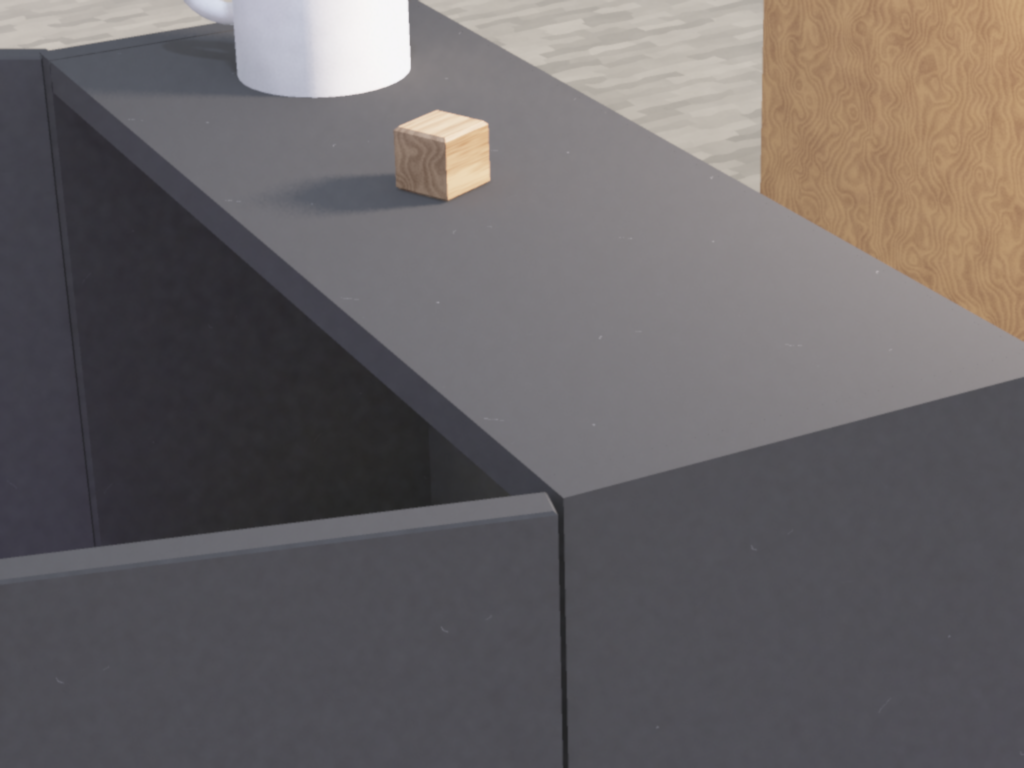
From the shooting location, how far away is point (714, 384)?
0.788 m

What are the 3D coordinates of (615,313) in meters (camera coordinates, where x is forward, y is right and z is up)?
(0.841, 0.035, 0.024)

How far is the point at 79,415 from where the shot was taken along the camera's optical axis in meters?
1.195

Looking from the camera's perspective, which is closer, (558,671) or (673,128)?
(558,671)

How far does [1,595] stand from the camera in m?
0.686

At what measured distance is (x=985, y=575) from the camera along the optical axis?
0.811 metres

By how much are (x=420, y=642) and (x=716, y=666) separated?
0.104m

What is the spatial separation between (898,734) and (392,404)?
49.6 cm

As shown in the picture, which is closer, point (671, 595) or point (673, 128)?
point (671, 595)

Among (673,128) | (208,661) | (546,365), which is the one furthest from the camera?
(673,128)

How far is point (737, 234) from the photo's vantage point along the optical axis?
0.903 meters

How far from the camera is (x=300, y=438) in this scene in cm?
124.9

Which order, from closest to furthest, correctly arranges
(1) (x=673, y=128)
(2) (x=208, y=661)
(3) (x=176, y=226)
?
(2) (x=208, y=661) → (3) (x=176, y=226) → (1) (x=673, y=128)

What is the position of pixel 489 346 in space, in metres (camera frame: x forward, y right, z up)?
(0.819, -0.007, 0.012)

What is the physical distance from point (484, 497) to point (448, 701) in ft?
1.660

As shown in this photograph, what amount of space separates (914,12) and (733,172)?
2.114 metres

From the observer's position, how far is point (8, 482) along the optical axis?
3.984ft

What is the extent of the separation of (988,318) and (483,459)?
2.834 ft

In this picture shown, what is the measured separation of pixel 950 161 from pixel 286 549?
95.0cm

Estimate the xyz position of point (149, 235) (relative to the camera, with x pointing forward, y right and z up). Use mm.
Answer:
(1168, -171, 70)

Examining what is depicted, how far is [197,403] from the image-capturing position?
1.214 metres

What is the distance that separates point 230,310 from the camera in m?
1.203

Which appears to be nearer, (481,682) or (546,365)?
(481,682)
